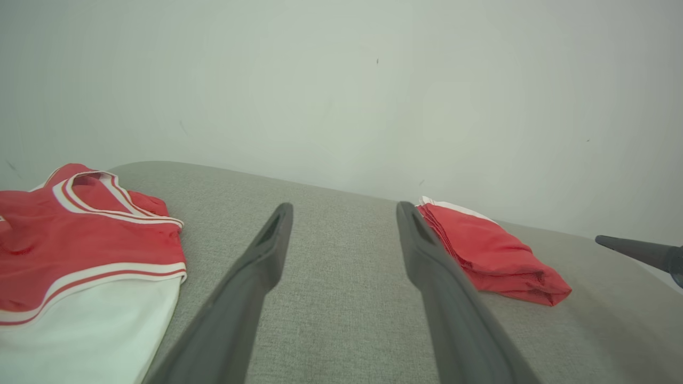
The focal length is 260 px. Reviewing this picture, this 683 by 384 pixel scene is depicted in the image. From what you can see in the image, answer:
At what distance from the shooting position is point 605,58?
0.545 meters

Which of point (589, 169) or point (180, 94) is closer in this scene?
point (180, 94)

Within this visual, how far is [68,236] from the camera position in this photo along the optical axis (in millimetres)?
211

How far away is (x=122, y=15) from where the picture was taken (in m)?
0.495

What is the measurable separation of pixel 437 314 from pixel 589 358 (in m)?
0.320

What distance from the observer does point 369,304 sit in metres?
0.254

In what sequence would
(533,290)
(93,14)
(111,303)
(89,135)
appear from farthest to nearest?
(89,135)
(93,14)
(533,290)
(111,303)

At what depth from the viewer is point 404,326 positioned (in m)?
0.241

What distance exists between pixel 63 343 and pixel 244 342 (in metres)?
0.203

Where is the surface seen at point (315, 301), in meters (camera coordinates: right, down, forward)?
(-0.026, 0.094, 0.245)

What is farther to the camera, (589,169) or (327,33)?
(589,169)

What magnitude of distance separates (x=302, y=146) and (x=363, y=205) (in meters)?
0.253

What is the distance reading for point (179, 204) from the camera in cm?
34.0

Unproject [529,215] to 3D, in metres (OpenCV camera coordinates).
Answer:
(0.521, 0.035, 0.709)

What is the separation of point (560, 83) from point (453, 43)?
0.272m

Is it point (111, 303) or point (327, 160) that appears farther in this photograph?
point (327, 160)

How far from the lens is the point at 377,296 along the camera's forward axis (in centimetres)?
26.3

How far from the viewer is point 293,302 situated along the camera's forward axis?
0.788 ft

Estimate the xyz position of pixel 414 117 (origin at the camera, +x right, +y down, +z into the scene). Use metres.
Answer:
(0.167, -0.198, 0.595)

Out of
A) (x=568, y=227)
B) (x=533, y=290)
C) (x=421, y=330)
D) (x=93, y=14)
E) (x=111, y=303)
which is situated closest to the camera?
(x=111, y=303)

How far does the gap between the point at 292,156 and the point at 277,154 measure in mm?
36

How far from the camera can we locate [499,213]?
2.312ft

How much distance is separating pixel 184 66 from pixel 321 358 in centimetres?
62.2
